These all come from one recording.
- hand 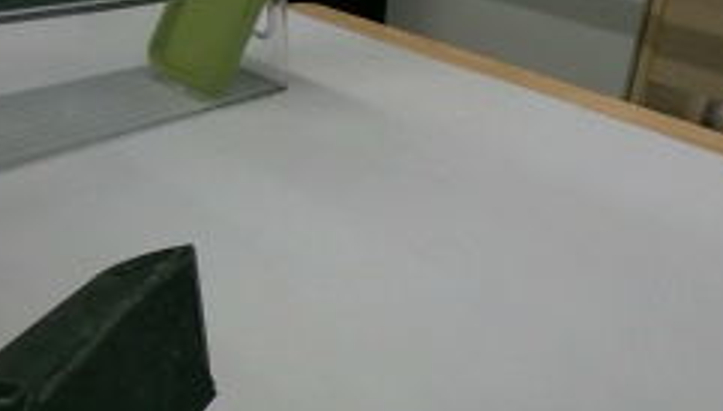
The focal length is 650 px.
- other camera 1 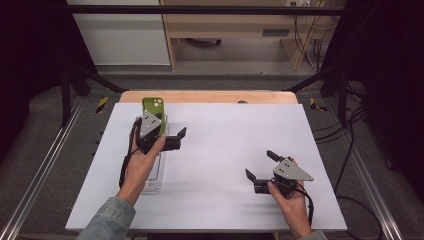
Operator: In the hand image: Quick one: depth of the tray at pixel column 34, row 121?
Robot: 0.348 m.
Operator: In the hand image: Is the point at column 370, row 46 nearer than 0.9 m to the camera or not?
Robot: Yes.
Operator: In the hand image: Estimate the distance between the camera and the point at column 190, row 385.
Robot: 0.091 m.
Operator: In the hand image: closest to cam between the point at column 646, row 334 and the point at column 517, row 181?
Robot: The point at column 646, row 334.
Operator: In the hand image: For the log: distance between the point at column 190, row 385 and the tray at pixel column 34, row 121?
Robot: 0.299 m.
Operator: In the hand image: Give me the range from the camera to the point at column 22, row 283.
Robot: 0.265 m.
